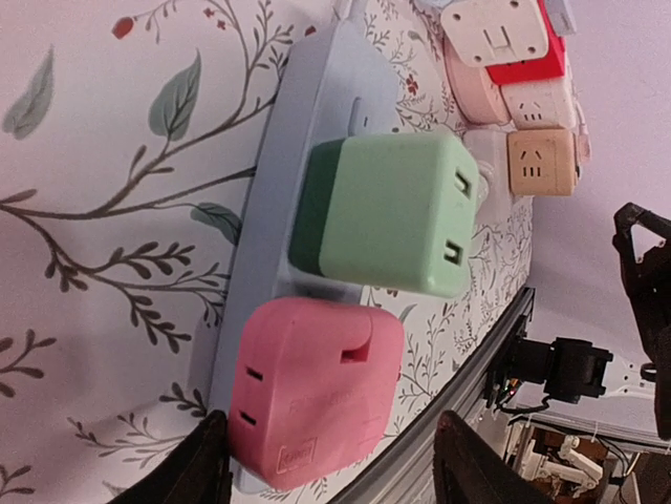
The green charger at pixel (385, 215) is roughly 50 mm across.
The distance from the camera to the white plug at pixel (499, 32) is 182 mm.
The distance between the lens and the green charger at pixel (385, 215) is 88 mm.
